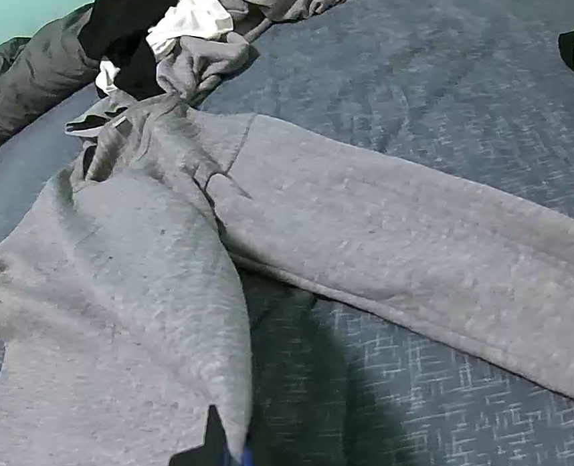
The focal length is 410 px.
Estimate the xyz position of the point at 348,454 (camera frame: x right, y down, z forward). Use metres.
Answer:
(0.041, 0.129, 0.217)

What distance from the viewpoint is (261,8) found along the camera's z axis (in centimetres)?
67.2

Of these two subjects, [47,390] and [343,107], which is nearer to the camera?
[47,390]

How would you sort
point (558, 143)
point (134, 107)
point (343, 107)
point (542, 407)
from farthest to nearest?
1. point (134, 107)
2. point (343, 107)
3. point (558, 143)
4. point (542, 407)

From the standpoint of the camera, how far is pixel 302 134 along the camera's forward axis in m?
0.418

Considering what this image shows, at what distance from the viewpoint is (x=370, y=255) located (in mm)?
295

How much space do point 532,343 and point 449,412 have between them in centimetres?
7.0

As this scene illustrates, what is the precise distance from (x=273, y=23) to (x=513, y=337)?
2.222 feet

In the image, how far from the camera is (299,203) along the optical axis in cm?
35.6

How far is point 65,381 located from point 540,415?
0.379 m

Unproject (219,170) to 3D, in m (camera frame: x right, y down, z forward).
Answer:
(-0.069, -0.066, 0.421)

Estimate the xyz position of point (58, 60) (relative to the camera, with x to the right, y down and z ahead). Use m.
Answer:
(-0.530, -0.453, 0.833)

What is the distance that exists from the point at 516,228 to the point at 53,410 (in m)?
0.417

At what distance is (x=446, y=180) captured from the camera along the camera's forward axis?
1.027ft

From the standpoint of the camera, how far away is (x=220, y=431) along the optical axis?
98 mm

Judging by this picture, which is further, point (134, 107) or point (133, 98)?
point (133, 98)

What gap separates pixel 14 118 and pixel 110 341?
0.911m

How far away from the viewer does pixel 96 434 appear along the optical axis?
27.1 centimetres

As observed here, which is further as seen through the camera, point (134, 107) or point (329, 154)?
point (134, 107)

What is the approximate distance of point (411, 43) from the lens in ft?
1.622

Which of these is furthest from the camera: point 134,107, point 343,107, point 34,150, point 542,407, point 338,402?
point 34,150

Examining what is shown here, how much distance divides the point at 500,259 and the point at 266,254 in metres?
0.182

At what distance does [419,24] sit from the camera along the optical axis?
52.6 centimetres
